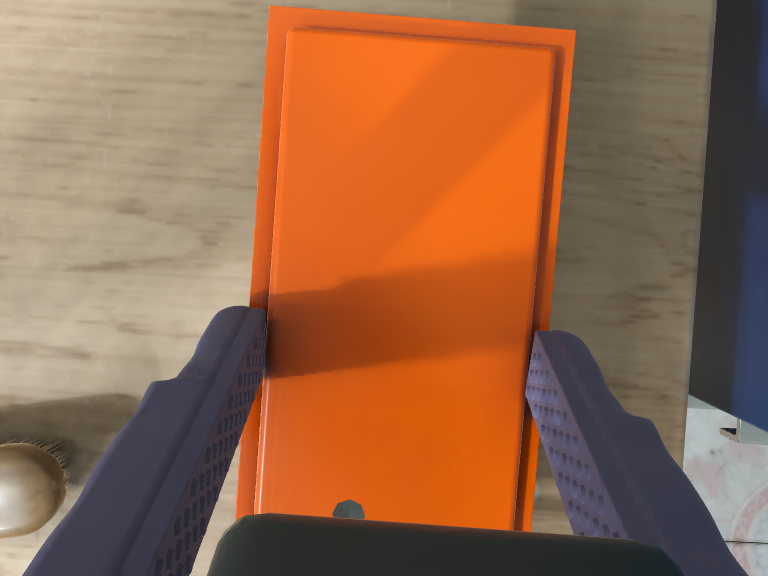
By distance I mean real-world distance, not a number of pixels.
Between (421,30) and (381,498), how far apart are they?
0.110 m

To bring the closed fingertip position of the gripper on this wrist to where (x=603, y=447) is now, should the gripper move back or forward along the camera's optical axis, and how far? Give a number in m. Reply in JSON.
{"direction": "back", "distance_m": 0.048}

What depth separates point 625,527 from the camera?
3.98 inches

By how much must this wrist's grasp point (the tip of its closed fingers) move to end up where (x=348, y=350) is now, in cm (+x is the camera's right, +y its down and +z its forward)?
(-1.1, 0.0, -0.1)

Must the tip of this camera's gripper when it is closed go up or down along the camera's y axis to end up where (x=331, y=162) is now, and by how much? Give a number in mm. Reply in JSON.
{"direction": "up", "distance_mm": 44}

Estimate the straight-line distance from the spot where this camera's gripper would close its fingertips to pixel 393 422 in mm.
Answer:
17

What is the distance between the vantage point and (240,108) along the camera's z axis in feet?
0.856

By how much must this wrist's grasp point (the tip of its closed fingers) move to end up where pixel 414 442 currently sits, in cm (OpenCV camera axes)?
(0.4, 2.1, 0.1)

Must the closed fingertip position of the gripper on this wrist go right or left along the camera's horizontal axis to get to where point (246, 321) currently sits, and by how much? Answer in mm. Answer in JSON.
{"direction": "left", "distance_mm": 33}

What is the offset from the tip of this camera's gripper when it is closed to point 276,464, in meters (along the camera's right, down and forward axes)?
(-0.028, 0.027, 0.001)

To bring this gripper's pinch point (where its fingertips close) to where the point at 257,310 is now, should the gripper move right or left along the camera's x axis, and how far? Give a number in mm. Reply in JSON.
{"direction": "left", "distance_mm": 32}

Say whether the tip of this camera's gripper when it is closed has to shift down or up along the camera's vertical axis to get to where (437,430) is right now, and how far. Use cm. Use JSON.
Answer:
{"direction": "down", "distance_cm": 1.9}

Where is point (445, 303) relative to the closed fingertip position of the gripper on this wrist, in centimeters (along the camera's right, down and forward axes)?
(1.1, -1.1, -0.1)

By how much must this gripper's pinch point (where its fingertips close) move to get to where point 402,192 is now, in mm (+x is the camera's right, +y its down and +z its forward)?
(1, -37, -3)

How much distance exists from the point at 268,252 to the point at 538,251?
0.064 m

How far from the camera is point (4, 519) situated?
0.233m

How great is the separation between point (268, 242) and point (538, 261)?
0.064 meters

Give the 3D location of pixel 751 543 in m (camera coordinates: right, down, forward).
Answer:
(0.596, 0.414, 1.166)

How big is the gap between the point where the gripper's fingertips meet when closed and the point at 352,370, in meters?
0.011

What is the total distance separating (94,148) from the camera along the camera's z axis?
26.2cm
